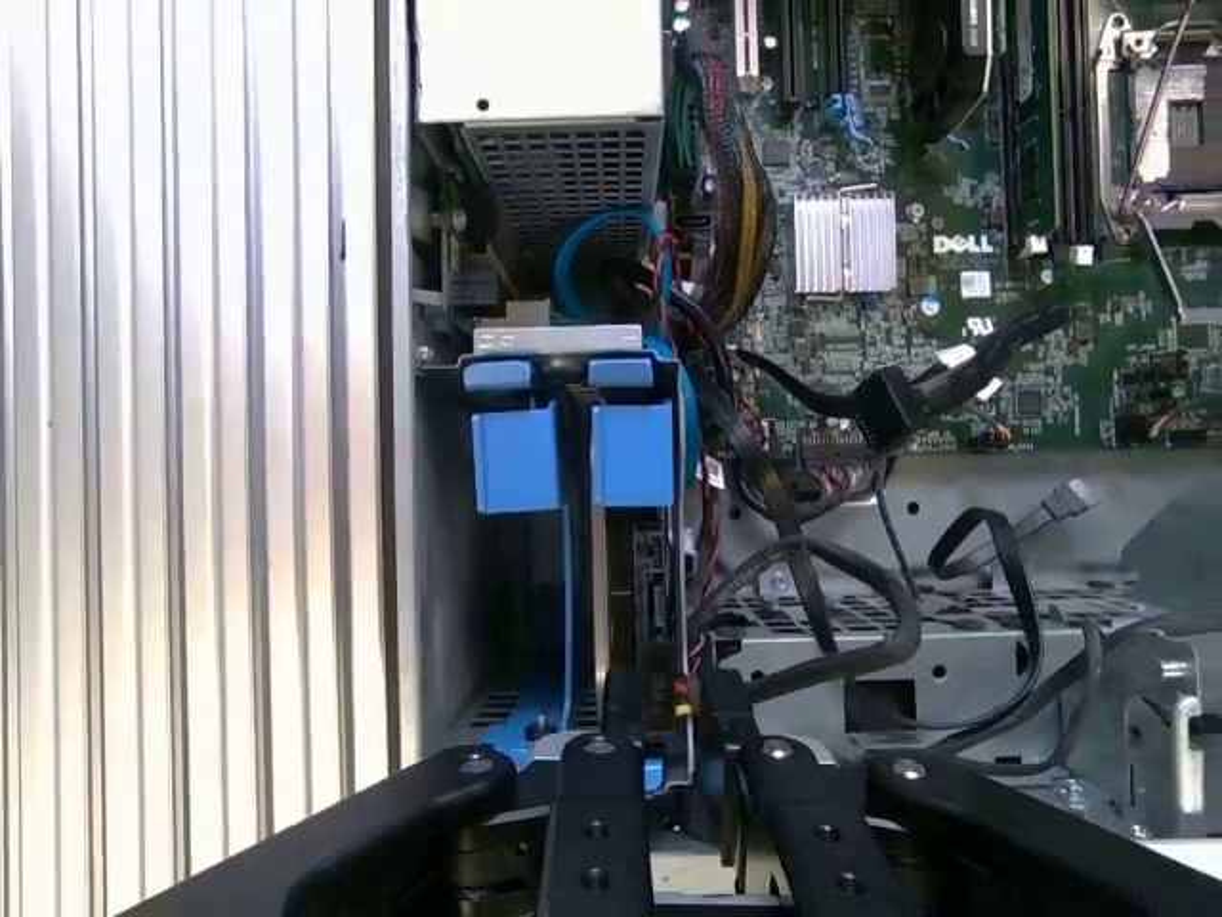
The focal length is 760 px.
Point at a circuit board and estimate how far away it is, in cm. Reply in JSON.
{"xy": [1058, 400], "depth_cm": 32.9}
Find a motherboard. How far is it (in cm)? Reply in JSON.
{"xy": [1131, 377], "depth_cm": 32.4}
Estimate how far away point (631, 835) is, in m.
0.090
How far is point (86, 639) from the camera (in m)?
0.352
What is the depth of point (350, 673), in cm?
35.2
